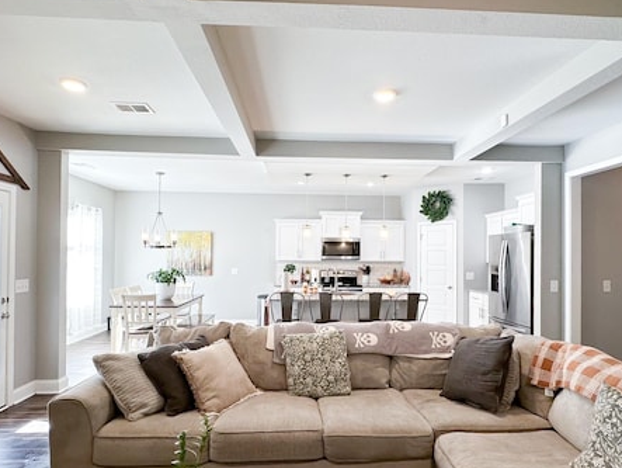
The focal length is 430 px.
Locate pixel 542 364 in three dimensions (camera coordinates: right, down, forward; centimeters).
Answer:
(146, 82, 262)

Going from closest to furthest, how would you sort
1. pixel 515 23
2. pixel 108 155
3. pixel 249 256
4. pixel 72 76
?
pixel 515 23 → pixel 72 76 → pixel 108 155 → pixel 249 256

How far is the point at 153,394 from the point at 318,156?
3.01 m

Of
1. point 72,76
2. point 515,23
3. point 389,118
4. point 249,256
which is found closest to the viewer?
point 515,23

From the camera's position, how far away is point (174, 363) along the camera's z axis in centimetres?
262

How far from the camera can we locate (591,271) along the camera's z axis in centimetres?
463

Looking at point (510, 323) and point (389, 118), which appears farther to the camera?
point (510, 323)

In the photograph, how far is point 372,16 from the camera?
6.57ft

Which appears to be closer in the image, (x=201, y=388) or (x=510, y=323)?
(x=201, y=388)

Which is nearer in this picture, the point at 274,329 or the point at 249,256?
the point at 274,329

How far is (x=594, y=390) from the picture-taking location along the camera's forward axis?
2.15m

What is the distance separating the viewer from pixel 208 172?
6.59 metres

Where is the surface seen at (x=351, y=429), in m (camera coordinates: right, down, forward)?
(0.23, 1.11, 2.36)

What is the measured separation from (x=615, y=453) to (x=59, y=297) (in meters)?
4.77

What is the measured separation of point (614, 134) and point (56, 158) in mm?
5556

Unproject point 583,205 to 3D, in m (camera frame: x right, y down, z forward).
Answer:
(3.00, -0.30, 4.66)

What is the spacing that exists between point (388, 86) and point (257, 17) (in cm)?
146

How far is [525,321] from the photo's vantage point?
4837mm

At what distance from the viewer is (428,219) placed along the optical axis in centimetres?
729

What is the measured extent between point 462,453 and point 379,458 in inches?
19.0

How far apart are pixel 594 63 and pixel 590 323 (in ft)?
10.4

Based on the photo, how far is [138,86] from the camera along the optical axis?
3.30 m

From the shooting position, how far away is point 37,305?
4435mm
